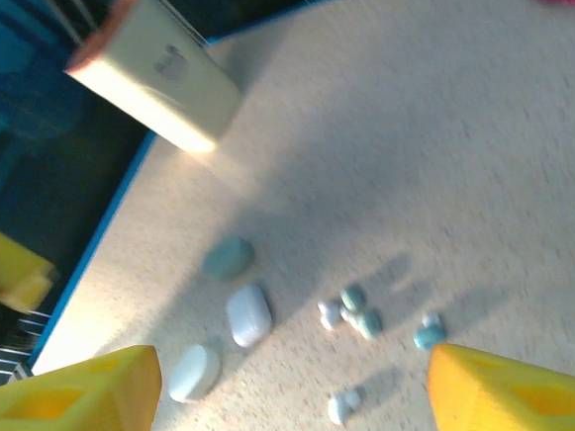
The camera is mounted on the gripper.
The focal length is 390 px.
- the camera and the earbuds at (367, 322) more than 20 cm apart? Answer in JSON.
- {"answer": true}
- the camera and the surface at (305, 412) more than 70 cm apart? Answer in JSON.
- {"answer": false}
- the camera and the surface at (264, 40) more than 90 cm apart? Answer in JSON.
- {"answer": false}
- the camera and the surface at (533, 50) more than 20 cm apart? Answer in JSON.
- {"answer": true}
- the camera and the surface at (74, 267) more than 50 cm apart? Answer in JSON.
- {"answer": true}
